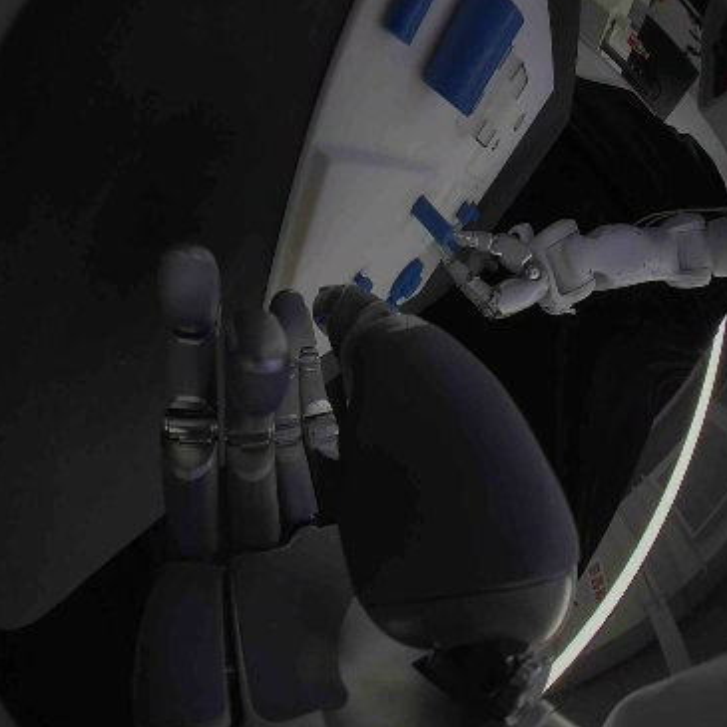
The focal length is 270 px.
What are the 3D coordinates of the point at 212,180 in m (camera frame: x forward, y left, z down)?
(0.087, 0.060, -0.058)

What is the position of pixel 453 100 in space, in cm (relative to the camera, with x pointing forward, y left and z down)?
(11.5, -4.9, -11.5)

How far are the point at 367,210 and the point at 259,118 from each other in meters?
0.09

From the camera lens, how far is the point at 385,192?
0.17m

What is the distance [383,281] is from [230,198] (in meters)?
0.22

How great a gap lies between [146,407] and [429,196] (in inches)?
9.92

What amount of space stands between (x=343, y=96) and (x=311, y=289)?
10.4 cm

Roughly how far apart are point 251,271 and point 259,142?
65 millimetres

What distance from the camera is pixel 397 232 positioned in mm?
221

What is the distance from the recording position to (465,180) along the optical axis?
0.27m

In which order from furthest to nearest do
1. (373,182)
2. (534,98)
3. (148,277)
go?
(534,98) → (373,182) → (148,277)

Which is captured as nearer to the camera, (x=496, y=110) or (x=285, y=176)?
(x=285, y=176)

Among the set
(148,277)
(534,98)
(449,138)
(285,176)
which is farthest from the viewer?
(534,98)

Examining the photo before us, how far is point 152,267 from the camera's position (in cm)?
8.9

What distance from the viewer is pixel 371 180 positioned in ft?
0.48

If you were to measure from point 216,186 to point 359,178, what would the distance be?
0.08 meters

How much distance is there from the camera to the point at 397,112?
0.13 m

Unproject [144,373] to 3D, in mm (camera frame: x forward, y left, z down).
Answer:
(118, 120, 4)

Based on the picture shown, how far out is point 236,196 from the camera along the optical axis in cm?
10.1

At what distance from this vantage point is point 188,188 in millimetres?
81

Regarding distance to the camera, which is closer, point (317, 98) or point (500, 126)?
point (317, 98)

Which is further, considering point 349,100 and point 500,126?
point 500,126

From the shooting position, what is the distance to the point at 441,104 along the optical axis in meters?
0.15
